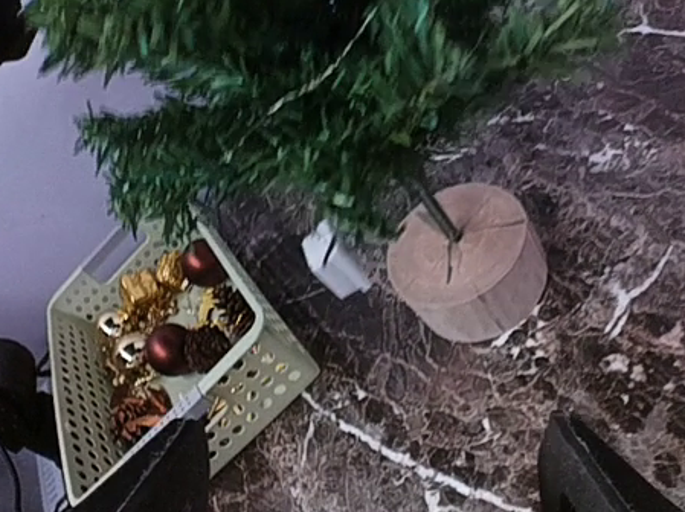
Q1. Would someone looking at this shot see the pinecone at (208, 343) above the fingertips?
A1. Yes.

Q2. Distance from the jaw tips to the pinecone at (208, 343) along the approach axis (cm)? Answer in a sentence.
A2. Looking down the gripper's axis, the fingertips are behind the pinecone at (208, 343) by 23.4 centimetres.

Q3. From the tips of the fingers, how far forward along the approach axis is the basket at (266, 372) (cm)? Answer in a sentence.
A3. Along where the gripper points, the separation between its tips and the basket at (266, 372) is 18.0 centimetres.

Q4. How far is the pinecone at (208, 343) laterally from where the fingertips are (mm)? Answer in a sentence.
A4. The horizontal offset in the image from the tool tip to the pinecone at (208, 343) is 132 millimetres to the left.

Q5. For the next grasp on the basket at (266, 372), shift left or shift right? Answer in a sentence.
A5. To grasp the basket at (266, 372), the jaws have to slide left.

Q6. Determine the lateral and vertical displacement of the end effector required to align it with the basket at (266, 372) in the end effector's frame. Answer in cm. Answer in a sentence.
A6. It's 7.2 centimetres to the left and 16.8 centimetres down in the gripper's frame.

